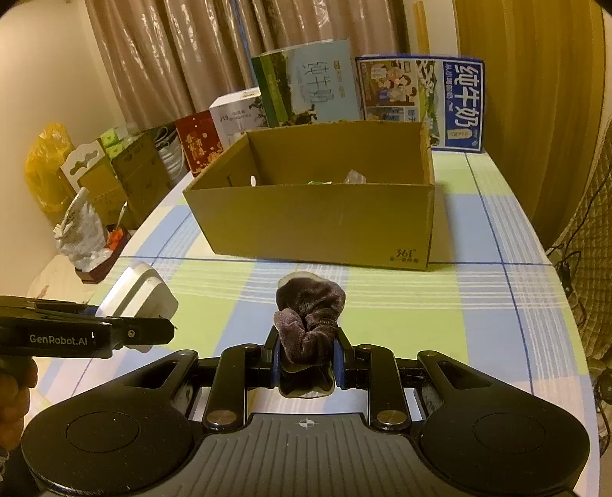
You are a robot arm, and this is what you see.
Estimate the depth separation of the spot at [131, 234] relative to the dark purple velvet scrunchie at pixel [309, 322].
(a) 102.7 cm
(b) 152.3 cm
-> (a) 102.7 cm
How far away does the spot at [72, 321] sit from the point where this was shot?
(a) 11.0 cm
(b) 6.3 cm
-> (a) 11.0 cm
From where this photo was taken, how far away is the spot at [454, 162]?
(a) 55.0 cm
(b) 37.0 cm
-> (a) 55.0 cm
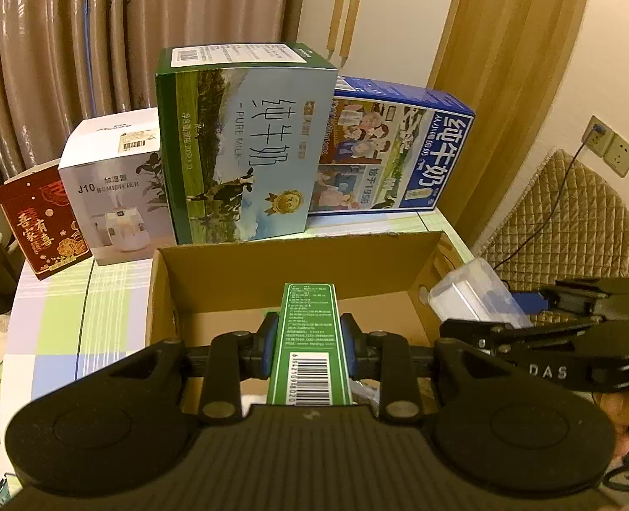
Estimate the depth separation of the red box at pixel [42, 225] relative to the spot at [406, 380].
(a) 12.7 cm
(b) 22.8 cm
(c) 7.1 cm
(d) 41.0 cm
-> (b) 22.8 cm
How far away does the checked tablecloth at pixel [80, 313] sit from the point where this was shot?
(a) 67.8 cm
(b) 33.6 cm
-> (b) 33.6 cm
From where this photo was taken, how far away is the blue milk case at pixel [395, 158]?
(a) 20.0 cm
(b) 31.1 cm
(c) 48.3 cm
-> (c) 48.3 cm
